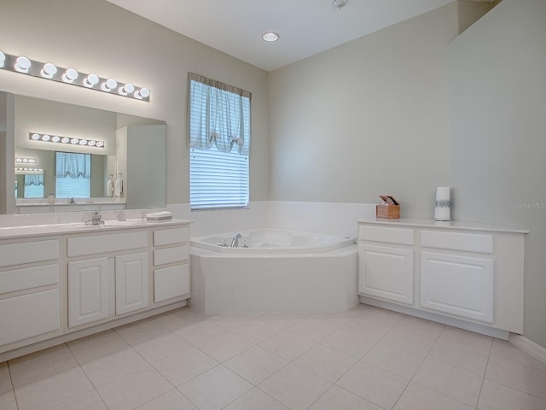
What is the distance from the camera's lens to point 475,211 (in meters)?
2.37

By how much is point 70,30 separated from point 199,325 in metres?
2.57

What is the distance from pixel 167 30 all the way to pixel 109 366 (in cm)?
296

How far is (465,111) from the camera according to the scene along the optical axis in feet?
8.04

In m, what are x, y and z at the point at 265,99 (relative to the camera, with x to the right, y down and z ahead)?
(-0.10, -1.43, 4.01)

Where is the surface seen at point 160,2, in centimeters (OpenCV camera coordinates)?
(-97, -174, 255)

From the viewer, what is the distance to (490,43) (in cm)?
225

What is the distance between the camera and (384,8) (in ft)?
8.73

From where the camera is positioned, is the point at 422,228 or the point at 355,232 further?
the point at 355,232

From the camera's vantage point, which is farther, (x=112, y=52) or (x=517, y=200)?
(x=112, y=52)

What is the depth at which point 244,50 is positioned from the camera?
3.42 metres

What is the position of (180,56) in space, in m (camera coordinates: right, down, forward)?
(-0.96, -1.54, 3.09)

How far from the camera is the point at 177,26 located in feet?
9.63

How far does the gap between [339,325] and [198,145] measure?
2288 millimetres

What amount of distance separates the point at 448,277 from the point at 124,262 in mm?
2442

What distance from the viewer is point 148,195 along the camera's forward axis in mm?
2840

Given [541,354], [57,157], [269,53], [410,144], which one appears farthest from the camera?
[269,53]

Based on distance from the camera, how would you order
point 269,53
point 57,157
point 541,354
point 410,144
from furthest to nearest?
point 269,53, point 410,144, point 57,157, point 541,354

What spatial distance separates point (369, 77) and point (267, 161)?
162 cm

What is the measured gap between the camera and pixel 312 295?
8.22ft

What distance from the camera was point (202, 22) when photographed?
2.86 m

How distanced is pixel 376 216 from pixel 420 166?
61 cm

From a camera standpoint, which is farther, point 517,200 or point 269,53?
point 269,53
